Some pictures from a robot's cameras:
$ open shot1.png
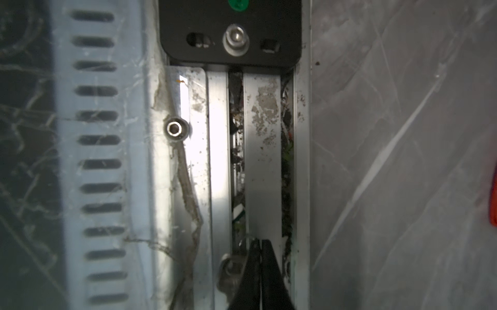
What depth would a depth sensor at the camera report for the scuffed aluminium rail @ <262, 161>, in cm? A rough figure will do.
10 cm
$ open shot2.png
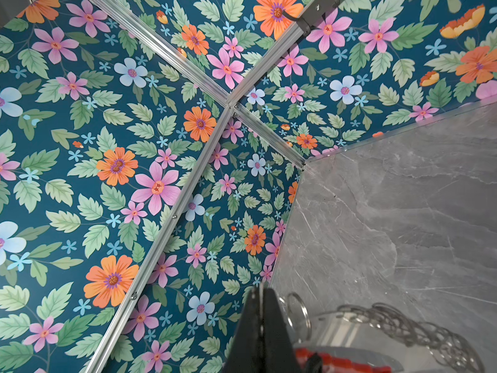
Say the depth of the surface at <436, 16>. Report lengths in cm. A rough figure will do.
37 cm
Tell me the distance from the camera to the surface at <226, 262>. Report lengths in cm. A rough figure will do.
73 cm
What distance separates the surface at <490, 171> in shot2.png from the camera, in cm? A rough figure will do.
37 cm
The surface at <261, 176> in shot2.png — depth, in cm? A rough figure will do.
85 cm
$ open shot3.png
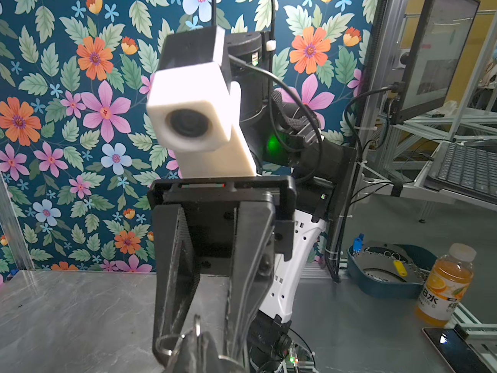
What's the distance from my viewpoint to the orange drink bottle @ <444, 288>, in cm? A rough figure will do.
67 cm
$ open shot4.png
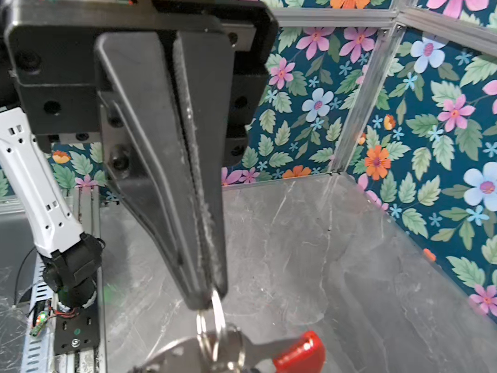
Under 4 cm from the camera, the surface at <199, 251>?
no
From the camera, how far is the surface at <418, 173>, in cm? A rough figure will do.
83 cm
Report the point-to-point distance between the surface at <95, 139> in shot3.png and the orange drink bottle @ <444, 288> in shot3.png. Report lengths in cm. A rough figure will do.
92 cm
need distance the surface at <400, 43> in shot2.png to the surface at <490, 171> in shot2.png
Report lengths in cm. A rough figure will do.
30 cm
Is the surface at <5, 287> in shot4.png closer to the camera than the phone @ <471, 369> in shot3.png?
yes
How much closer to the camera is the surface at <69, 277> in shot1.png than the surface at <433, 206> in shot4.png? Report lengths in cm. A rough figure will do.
72 cm
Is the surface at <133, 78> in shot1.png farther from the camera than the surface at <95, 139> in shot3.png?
no
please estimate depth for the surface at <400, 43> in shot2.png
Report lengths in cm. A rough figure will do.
43 cm
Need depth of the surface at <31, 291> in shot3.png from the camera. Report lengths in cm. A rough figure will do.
63 cm
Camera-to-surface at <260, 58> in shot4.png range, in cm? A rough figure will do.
14 cm
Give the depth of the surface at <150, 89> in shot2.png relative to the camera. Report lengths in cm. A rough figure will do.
68 cm
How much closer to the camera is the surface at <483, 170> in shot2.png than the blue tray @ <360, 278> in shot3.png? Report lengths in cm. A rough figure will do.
41 cm
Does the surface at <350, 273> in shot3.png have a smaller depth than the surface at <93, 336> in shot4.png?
no
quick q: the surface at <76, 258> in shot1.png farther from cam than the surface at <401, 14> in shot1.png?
no
